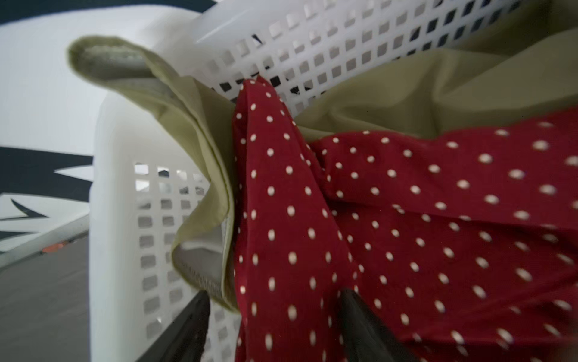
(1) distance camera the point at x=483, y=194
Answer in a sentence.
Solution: The point at x=483, y=194 lies at roughly 89 mm from the camera.
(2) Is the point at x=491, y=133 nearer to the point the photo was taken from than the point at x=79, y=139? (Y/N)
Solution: Y.
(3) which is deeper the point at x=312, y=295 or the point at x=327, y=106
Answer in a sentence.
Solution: Checking the point at x=312, y=295 against the point at x=327, y=106, the farther from the camera turns out to be the point at x=327, y=106.
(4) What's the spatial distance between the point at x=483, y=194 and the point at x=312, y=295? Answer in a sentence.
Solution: In the real scene, the point at x=483, y=194 and the point at x=312, y=295 are separated by 86 mm, point to point.
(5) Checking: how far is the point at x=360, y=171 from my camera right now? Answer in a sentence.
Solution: The distance from the camera to the point at x=360, y=171 is 119 mm.
